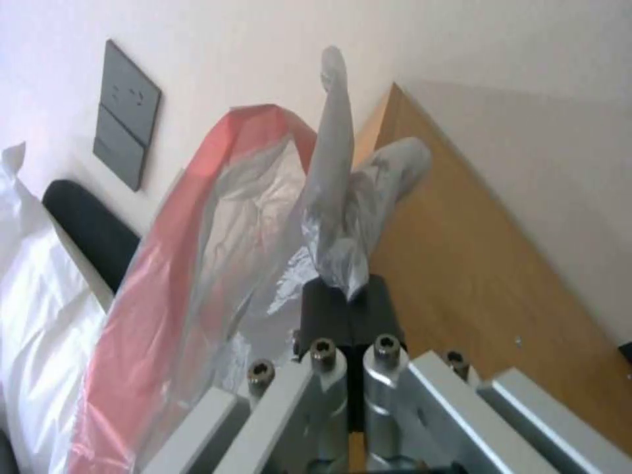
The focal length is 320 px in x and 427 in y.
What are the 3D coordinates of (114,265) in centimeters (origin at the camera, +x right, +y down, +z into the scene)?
(-38.2, 3.7, 60.5)

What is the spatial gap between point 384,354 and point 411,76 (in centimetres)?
31.1

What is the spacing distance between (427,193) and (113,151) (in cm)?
51.9

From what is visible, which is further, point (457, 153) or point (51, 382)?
point (51, 382)

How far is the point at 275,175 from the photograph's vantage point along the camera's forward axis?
149 millimetres

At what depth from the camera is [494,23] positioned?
29.9 cm

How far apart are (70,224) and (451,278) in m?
0.665

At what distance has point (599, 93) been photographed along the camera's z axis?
0.298 meters

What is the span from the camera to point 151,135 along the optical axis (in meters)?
0.499

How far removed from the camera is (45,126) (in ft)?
1.870

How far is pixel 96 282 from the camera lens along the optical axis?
579 mm

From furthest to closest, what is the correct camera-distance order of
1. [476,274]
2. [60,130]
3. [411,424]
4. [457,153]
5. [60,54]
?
1. [60,130]
2. [60,54]
3. [457,153]
4. [476,274]
5. [411,424]

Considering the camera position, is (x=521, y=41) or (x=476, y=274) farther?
(x=521, y=41)

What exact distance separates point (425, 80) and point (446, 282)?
0.639 ft

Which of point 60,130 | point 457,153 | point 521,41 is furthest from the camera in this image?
point 60,130

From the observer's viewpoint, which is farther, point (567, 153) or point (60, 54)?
point (60, 54)

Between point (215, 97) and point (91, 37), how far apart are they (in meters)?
0.199

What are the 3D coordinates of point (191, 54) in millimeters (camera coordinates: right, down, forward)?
(-163, -182, 417)

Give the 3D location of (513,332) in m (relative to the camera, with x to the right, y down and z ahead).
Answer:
(0.156, 0.055, 0.251)

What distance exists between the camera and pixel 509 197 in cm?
36.9

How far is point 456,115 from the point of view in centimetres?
34.7

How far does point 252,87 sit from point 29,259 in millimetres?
464

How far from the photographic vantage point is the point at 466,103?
339mm
